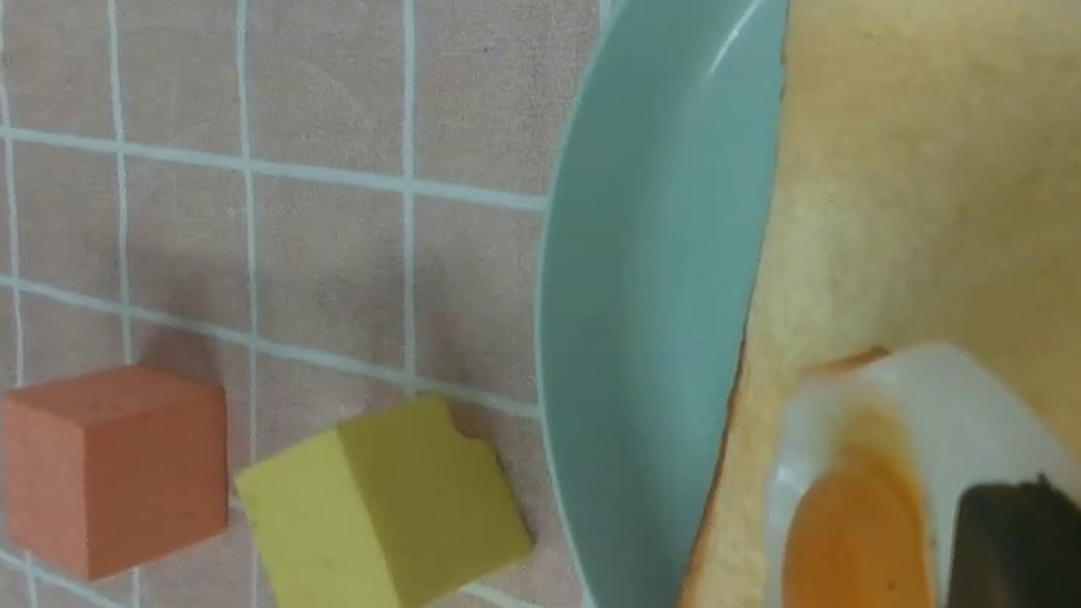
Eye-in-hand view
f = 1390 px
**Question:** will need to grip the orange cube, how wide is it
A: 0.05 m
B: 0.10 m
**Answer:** A: 0.05 m

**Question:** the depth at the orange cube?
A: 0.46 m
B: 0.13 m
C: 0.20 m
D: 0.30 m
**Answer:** D: 0.30 m

